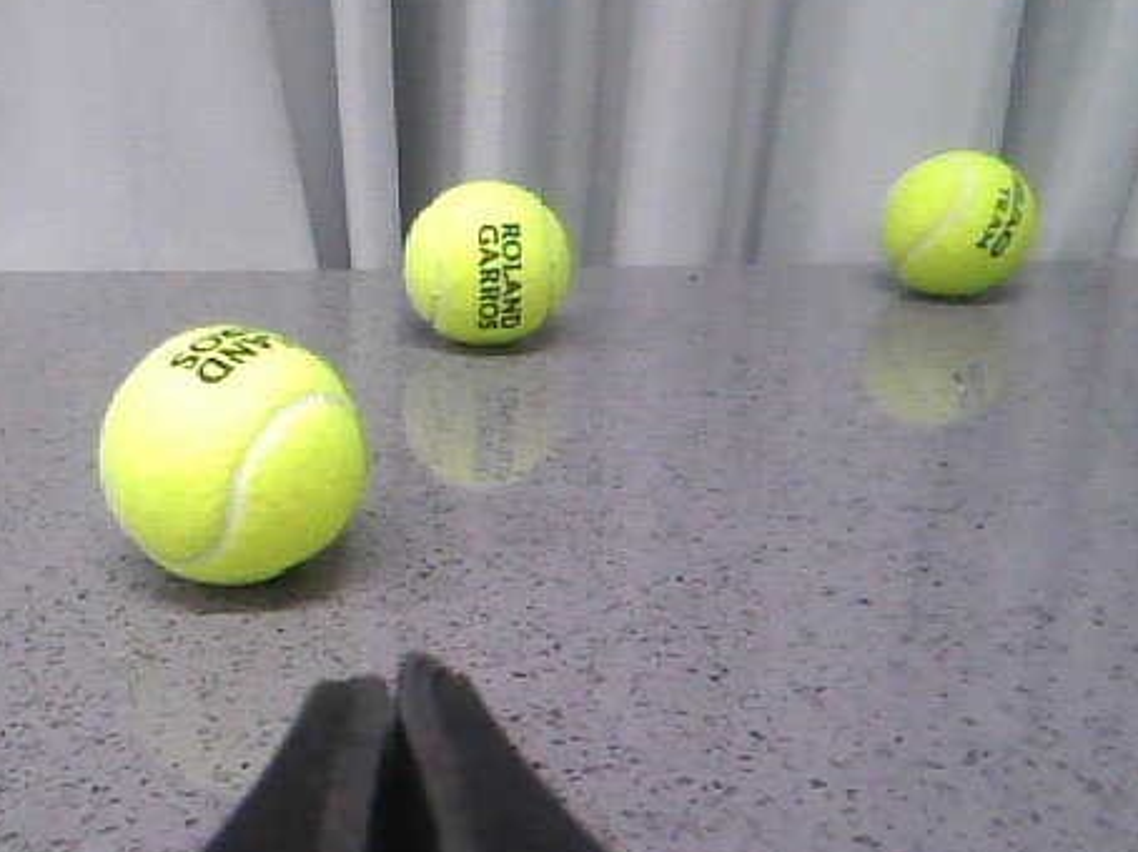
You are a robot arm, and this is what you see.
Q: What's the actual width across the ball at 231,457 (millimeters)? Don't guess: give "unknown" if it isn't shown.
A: Approx. 67 mm
